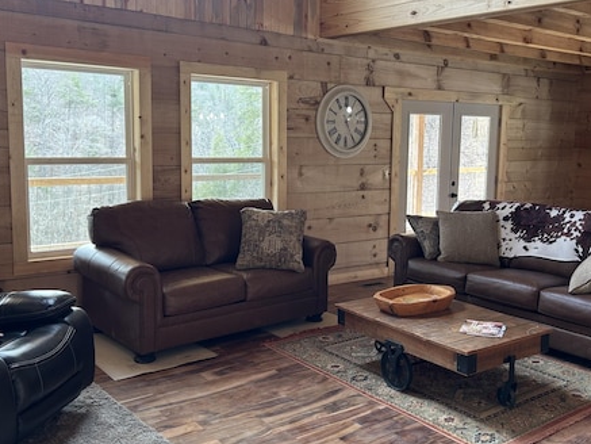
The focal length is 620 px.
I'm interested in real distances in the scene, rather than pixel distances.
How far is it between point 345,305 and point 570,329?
1439 mm

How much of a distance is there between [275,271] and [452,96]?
10.6 feet

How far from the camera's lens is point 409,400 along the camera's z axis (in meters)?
3.36

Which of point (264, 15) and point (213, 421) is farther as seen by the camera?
point (264, 15)

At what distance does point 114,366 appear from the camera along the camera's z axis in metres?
3.85

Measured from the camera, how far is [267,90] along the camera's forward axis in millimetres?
5348

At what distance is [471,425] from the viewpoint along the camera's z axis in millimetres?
3057

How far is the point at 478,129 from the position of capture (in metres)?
6.87

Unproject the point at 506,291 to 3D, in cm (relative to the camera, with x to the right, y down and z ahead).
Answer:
(145, 48, 416)

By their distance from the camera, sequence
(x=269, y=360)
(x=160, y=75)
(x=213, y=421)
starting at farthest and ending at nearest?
(x=160, y=75)
(x=269, y=360)
(x=213, y=421)

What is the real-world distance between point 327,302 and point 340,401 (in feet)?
5.75

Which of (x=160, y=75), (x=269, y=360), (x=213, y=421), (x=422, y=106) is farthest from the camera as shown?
(x=422, y=106)

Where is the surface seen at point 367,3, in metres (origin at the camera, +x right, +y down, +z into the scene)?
(0.57, -1.73, 4.83)

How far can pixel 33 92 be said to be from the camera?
14.1ft

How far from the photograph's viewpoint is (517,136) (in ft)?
23.8

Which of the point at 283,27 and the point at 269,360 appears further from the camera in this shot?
the point at 283,27

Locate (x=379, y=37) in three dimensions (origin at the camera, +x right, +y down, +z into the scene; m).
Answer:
(0.80, -1.75, 5.79)

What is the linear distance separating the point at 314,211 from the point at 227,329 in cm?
182

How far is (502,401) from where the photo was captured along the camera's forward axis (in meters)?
3.26

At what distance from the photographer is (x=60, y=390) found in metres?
3.02

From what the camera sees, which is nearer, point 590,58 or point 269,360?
point 269,360

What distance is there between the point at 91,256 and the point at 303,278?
4.78 feet

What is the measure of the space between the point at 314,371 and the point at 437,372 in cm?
74
